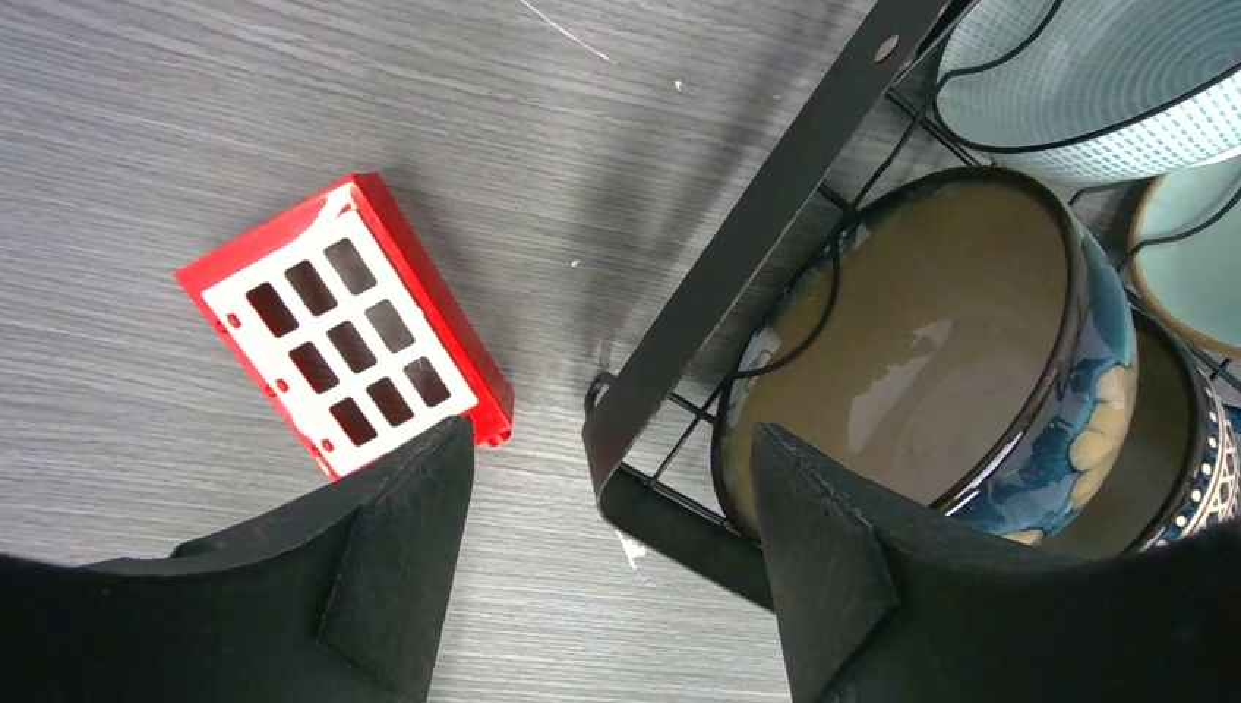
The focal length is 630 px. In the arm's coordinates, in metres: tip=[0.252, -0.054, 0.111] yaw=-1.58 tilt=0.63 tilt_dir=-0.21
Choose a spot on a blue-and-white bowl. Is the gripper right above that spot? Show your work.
Blue-and-white bowl: pixel (1148, 113)
Spot straight below the gripper: (575, 337)
Error right in the image ≈ 0.131 m
Error up in the image ≈ 0.074 m
Image right, in the arm's axes = (cos(yaw), sin(yaw)) = (cos(-1.58), sin(-1.58)) = (-0.009, -1.000)
Image up, in the arm's axes = (-sin(yaw), cos(yaw)) = (1.000, -0.009)
Move = error right × image right + error up × image up = 0.131 × (-0.009, -1.000) + 0.074 × (1.000, -0.009) = (0.073, -0.132) m
Target = tip + move = (0.252, -0.054) + (0.073, -0.132) = (0.325, -0.186) m
Length of the move = √(0.073² + (-0.132)²) = 0.151 m
Lined up (within 0.02 m)? 0.151 ≥ 0.02, so no
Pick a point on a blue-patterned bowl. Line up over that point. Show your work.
Blue-patterned bowl: pixel (959, 388)
Spot straight below the gripper: (575, 337)
Error right in the image ≈ 0.086 m
Error up in the image ≈ 0.009 m (measured in the arm's xy plane; from this camera angle, the point appears below the landing spot)
Image right, in the arm's axes = (cos(yaw), sin(yaw)) = (cos(-1.58), sin(-1.58)) = (-0.009, -1.000)
Image up, in the arm's axes = (-sin(yaw), cos(yaw)) = (1.000, -0.009)
Move = error right × image right + error up × image up = 0.086 × (-0.009, -1.000) + 0.009 × (1.000, -0.009) = (0.008, -0.086) m
Target = tip + move = (0.252, -0.054) + (0.008, -0.086) = (0.260, -0.140) m
Length of the move = √(0.008² + (-0.086)²) = 0.086 m
Already lined up (within 0.02 m)? 0.086 ≥ 0.02, so no
